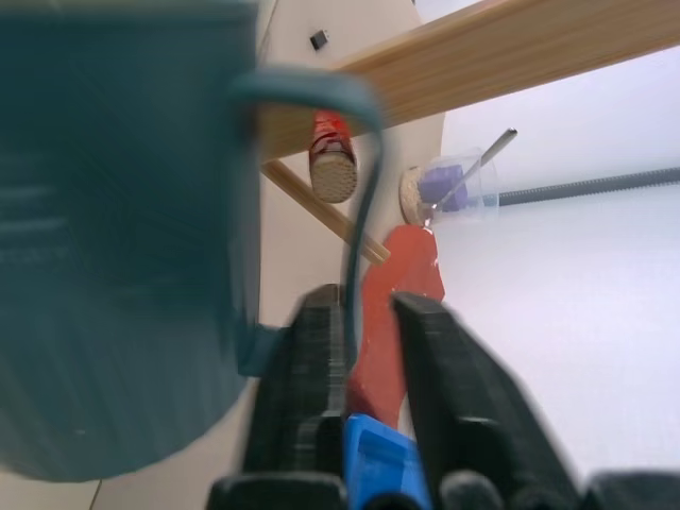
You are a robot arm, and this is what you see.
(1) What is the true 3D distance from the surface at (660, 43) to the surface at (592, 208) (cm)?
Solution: They're about 78.2 cm apart.
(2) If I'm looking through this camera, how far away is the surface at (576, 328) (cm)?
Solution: That's 67.6 cm.
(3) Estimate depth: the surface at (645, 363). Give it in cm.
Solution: The camera is 59.7 cm from the surface at (645, 363).
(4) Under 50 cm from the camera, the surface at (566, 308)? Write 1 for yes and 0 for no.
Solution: 0
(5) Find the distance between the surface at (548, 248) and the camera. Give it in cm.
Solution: It's 77.0 cm away.
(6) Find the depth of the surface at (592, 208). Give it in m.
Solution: 0.767 m or so.
